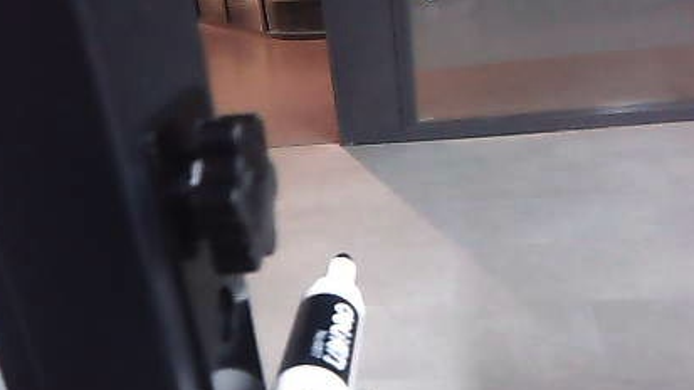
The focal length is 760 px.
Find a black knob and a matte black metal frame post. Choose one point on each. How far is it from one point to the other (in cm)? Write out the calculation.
Black knob: pixel (229, 172), depth ≈ 10.6 cm
Matte black metal frame post: pixel (372, 21), depth ≈ 270.9 cm
Difference across the image ≈ 79.0 cm
Depth difference = 270.9 - 10.6 = 260.3 cm
Total distance = sqrt(difference across the image^2 + depth difference^2) = sqrt(79.0^2 + 260.3^2) = 272.0 cm
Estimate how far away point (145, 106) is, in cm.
10.4
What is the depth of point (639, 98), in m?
2.71
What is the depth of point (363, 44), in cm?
274.4
